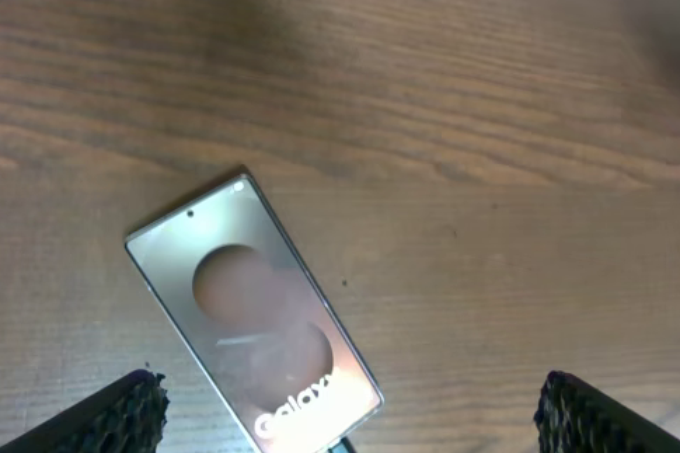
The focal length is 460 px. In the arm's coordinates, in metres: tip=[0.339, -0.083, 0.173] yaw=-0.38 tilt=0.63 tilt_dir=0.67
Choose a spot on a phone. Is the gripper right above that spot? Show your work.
Phone: pixel (216, 258)
Spot straight below the gripper: (247, 319)
Error right in the picture ≈ -0.018 m
Error up in the picture ≈ 0.035 m
Picture right, in the arm's axes = (cos(yaw), sin(yaw)) = (cos(-0.38), sin(-0.38)) = (0.929, -0.371)
Picture up, in the arm's axes = (-sin(yaw), cos(yaw)) = (0.371, 0.929)
Move = error right × picture right + error up × picture up = -0.018 × (0.929, -0.371) + 0.035 × (0.371, 0.929) = (-0.004, 0.039) m
Target = tip + move = (0.339, -0.083) + (-0.004, 0.039) = (0.335, -0.044) m
Length of the move = √((-0.004)² + 0.039²) = 0.039 m
Lined up (within 0.02 m)? 0.039 ≥ 0.02, so no
